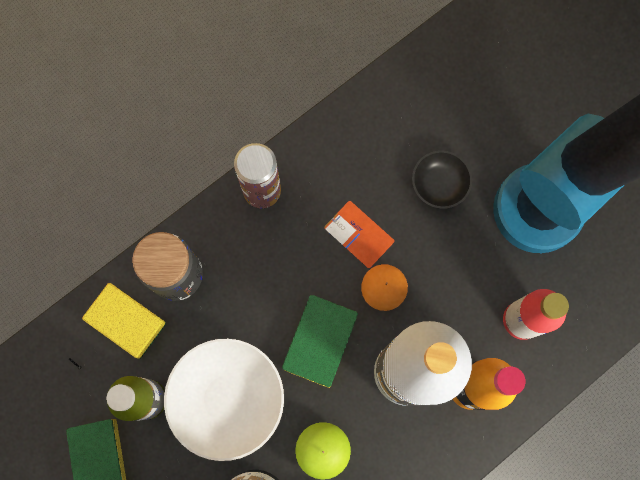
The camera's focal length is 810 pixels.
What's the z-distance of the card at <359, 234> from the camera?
112.6 centimeters.
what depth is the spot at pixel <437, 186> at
113.7 centimeters.
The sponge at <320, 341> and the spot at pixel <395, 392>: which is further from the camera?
The sponge at <320, 341>.
